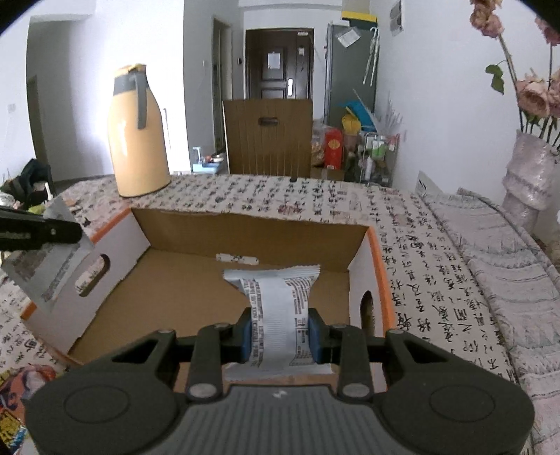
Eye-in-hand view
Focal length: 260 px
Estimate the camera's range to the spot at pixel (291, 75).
3.74 m

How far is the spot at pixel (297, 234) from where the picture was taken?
0.31 m

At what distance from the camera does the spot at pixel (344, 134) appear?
1.96 m

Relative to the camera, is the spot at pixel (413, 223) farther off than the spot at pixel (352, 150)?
no

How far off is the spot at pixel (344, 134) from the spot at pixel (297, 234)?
1.98 m

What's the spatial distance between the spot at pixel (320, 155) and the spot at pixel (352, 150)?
0.40 m

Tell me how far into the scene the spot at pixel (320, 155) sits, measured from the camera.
1.69 m

